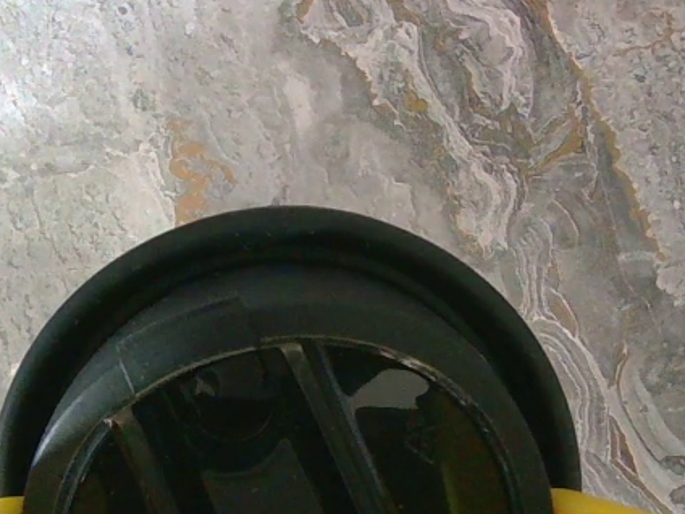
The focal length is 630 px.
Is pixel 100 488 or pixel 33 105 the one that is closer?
pixel 100 488

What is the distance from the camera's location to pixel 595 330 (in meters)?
0.211

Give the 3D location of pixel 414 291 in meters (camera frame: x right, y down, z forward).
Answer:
(0.010, 0.005, 0.091)

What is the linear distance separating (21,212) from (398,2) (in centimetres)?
13.3

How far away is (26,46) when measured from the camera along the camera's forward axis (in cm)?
18.7

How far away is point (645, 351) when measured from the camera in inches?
8.39

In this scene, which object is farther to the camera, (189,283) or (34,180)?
(34,180)

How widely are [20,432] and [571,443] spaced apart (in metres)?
0.081

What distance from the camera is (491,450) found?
0.082 m

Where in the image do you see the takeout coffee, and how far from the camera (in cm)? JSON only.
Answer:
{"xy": [278, 385], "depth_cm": 7.8}

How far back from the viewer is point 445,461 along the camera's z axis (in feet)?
0.270

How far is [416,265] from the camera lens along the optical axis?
0.303ft

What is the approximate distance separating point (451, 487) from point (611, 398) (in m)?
0.150

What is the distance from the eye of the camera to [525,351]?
0.094 metres

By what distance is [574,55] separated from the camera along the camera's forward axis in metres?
0.205

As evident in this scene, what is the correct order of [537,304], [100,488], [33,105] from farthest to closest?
[537,304]
[33,105]
[100,488]

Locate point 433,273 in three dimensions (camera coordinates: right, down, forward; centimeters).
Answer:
(1.3, 0.3, 9.2)

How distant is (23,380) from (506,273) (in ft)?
0.511
